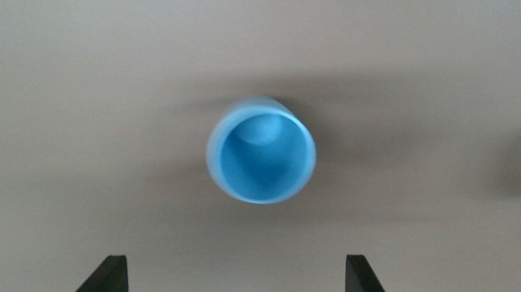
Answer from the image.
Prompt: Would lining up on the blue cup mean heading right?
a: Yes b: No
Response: a

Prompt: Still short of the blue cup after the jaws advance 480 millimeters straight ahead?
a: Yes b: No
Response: b

